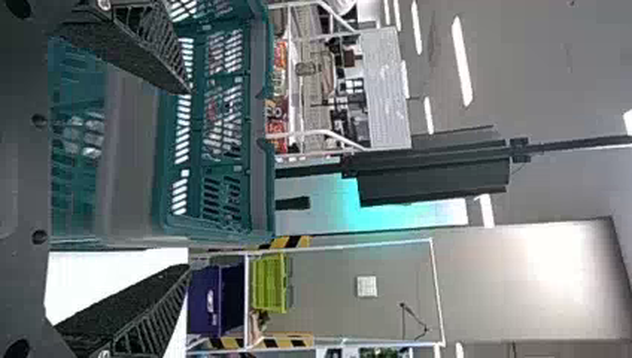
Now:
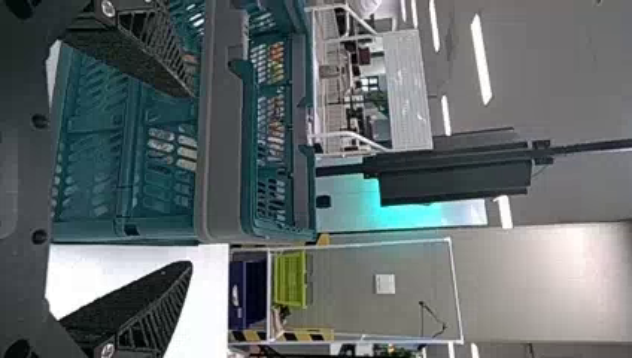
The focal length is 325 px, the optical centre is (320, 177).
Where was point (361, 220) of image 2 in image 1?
[341, 221]
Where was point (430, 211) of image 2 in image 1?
[410, 211]
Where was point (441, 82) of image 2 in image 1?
[424, 84]
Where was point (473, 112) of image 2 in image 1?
[454, 114]
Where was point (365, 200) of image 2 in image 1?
[345, 201]
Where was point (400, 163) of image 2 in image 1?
[377, 162]
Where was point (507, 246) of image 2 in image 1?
[489, 246]
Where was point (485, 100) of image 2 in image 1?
[466, 102]
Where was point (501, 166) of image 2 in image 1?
[480, 164]
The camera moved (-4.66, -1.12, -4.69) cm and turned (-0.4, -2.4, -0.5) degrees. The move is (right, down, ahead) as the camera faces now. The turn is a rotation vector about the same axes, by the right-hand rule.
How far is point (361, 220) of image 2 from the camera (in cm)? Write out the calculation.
Same point in image 1: (341, 221)
Lens distortion: small
Corrected for the turn = (341, 221) rotated by (0.4, 2.4, 0.5) degrees = (354, 219)
Parallax in x = 354 - 361 = -7 px, too small to triangulate
Depth by eye ~ 230.6 cm
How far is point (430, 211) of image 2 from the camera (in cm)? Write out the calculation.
Same point in image 1: (410, 211)
Lens distortion: small
Corrected for the turn = (410, 211) rotated by (0.4, 2.4, 0.5) degrees = (424, 210)
Parallax in x = 424 - 430 = -6 px, too small to triangulate
Depth by eye ~ 222.9 cm
